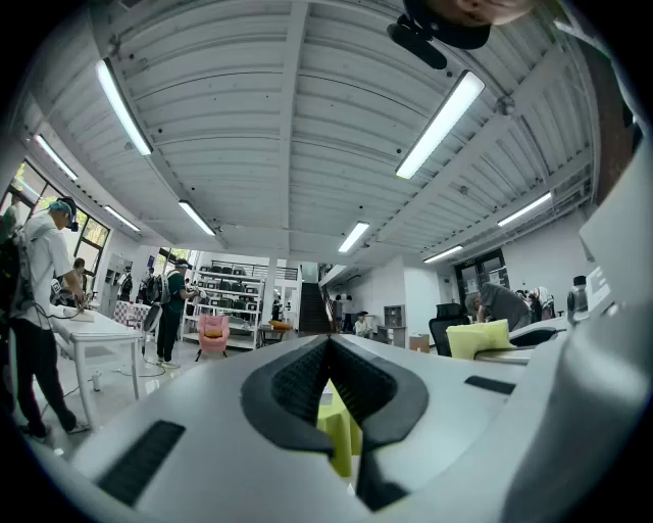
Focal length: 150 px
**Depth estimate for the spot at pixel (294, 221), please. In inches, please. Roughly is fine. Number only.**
120

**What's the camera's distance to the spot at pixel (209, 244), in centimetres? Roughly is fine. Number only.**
385

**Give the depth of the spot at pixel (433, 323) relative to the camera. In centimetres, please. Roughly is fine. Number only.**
133

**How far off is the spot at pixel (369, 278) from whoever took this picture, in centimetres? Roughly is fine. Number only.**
574

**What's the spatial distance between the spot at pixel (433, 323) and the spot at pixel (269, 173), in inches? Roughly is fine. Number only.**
106

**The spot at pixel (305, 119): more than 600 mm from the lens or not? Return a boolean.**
true

